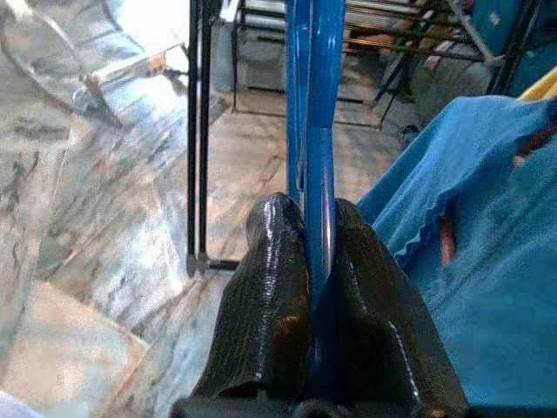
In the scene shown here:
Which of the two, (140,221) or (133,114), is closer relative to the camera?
(140,221)

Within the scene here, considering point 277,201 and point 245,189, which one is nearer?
point 277,201

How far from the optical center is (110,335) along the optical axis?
0.774 m

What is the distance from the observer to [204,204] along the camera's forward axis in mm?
781

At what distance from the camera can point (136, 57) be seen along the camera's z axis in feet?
3.616

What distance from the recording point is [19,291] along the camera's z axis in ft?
2.672

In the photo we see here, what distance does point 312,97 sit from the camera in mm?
74

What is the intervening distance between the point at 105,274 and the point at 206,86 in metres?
0.519

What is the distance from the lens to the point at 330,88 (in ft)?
0.243

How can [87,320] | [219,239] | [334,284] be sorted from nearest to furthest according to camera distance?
1. [334,284]
2. [87,320]
3. [219,239]

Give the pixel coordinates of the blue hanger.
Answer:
[314,131]

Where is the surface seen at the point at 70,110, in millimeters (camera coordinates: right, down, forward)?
(-706, -327, 1201)

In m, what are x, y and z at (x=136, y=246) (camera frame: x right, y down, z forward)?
(-0.365, 0.104, 0.913)

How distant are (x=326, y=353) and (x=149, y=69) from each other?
123.4 cm

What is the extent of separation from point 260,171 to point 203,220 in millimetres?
368

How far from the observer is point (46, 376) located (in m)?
0.714

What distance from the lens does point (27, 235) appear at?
90.2cm

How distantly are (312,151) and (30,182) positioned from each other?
1.170m
